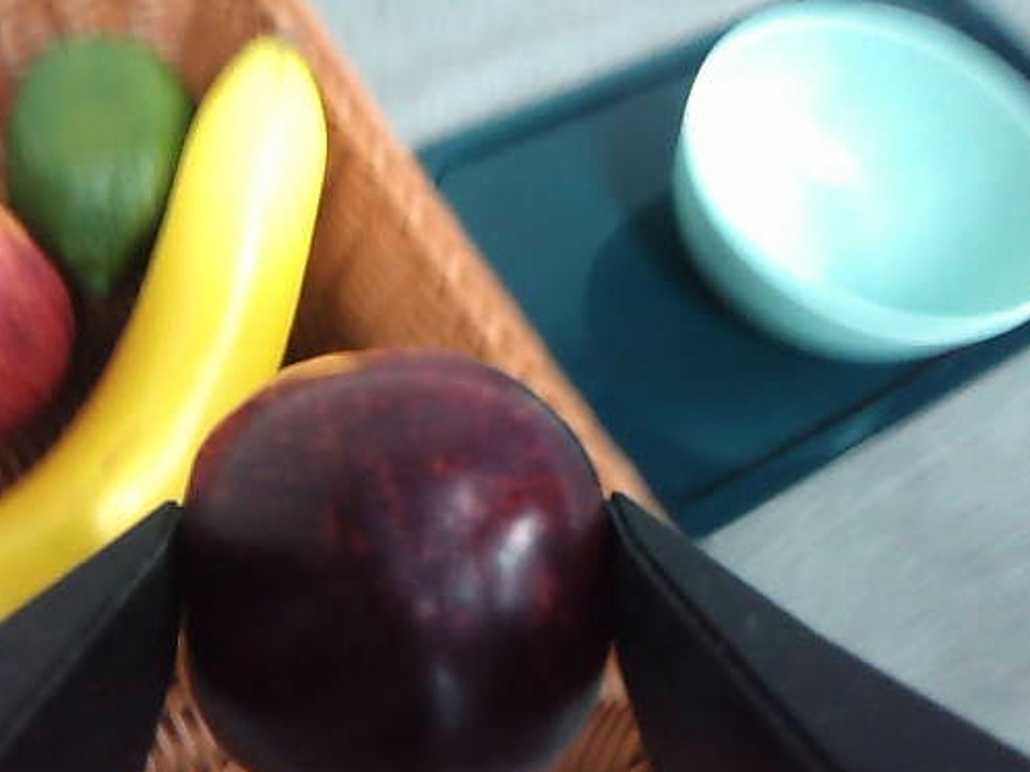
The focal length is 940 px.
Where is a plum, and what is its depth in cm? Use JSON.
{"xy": [398, 624], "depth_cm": 9.4}
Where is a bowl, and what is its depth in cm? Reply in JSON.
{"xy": [859, 174], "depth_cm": 35.0}
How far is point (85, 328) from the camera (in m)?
0.275
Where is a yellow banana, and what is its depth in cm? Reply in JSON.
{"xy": [205, 334], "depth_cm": 24.7}
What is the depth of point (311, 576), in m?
0.098
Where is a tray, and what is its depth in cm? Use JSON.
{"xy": [724, 417], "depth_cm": 30.6}
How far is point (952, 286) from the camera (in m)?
0.313
